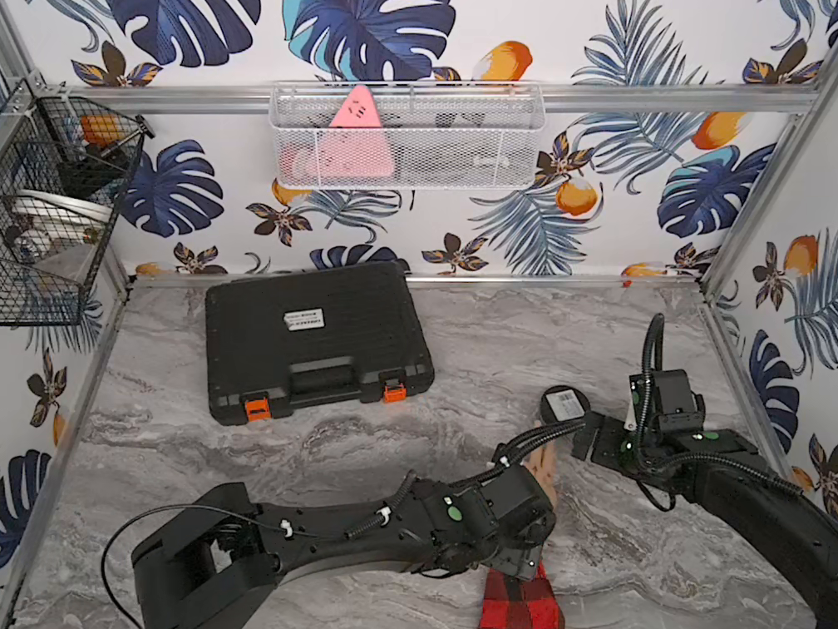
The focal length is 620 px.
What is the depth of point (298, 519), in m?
0.504
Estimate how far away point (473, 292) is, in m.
1.228
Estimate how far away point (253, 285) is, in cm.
114.4
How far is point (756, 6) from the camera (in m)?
0.862
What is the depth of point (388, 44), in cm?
90.2
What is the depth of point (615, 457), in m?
0.811
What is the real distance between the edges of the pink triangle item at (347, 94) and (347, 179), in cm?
11.9
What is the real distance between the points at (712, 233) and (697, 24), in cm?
43.5
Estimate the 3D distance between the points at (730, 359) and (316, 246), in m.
0.817
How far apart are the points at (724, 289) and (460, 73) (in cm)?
70.1
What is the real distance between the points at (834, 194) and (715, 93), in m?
0.237
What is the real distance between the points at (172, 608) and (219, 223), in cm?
85.2
